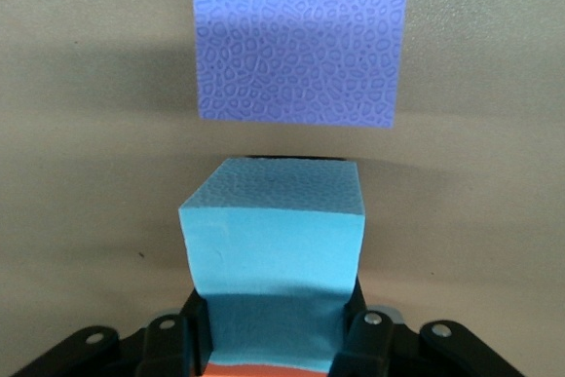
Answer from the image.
> Can you estimate how wide the blue block at (274, 226) actually is? Reply in plain English.
In reality, the blue block at (274, 226) is 5.5cm wide.
> How long does the blue block at (274, 226) measure from end to end? Reply in plain English.
At full length, the blue block at (274, 226) measures close to 8.0cm.
> Which sits further from the lens, the orange block at (239, 372) or the blue block at (274, 226)? Reply in plain English.
Comparing the blue block at (274, 226) with the orange block at (239, 372), the object at greater depth is the orange block.
